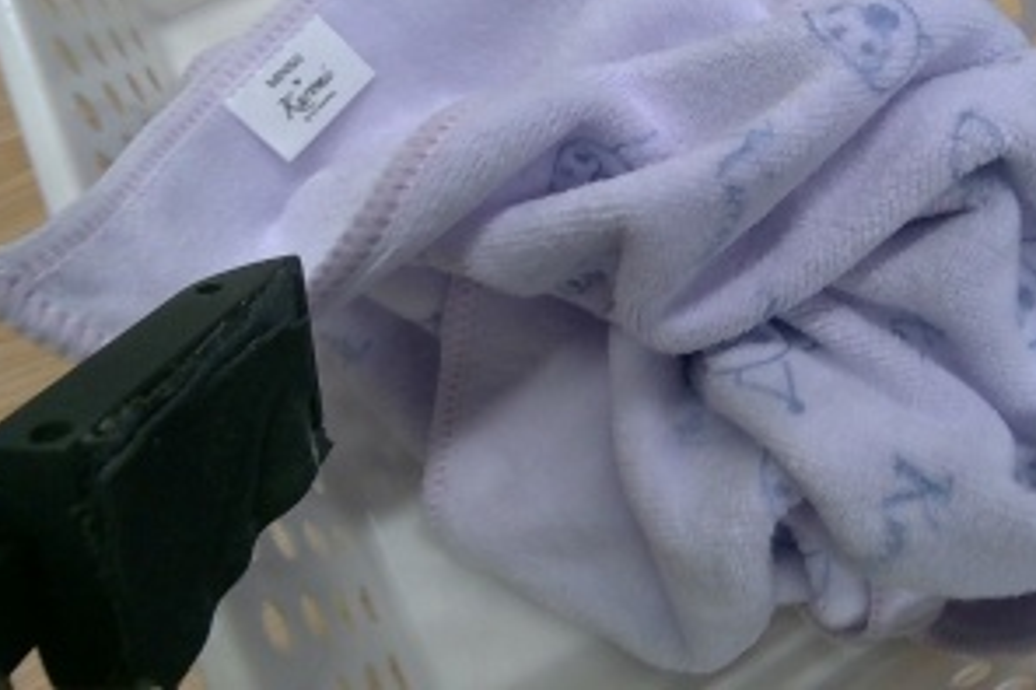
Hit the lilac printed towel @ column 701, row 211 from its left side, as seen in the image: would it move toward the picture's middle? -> no
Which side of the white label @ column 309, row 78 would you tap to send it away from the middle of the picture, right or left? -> right
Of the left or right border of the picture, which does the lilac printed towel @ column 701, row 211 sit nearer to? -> right
